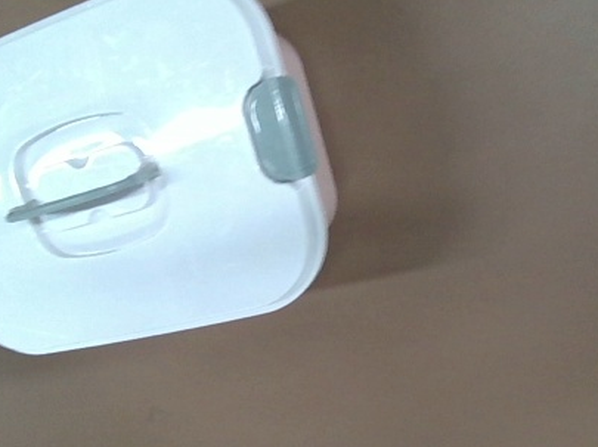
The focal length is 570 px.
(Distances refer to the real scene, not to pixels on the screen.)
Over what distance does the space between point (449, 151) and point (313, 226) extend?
0.17 meters

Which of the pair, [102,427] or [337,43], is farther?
[102,427]

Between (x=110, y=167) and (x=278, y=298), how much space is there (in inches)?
6.14

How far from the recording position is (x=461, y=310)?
51.7 cm

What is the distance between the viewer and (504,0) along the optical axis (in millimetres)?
456

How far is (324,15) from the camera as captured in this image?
50.5cm

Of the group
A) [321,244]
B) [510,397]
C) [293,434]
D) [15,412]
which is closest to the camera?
[321,244]

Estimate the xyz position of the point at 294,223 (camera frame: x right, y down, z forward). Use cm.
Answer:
(-0.3, 0.0, 38.7)

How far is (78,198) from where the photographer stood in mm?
400

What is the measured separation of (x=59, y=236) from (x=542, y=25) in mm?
416

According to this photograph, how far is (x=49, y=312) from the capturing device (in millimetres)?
473

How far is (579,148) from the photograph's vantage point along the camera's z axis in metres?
0.46

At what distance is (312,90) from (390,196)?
0.12 m

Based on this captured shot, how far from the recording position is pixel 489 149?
0.48 meters

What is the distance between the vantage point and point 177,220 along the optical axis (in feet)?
1.37

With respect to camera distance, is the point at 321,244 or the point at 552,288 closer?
the point at 321,244

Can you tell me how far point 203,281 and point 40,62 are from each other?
194mm

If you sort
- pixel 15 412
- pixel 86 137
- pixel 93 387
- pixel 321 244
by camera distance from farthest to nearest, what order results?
pixel 15 412, pixel 93 387, pixel 86 137, pixel 321 244

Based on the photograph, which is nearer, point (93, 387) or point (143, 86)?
point (143, 86)

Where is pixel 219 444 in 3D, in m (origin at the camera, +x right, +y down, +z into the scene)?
(-0.090, 0.250, 0.635)

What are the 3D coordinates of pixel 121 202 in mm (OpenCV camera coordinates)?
(-129, -15, 430)

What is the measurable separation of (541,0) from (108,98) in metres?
0.34

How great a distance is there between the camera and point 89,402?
0.68m
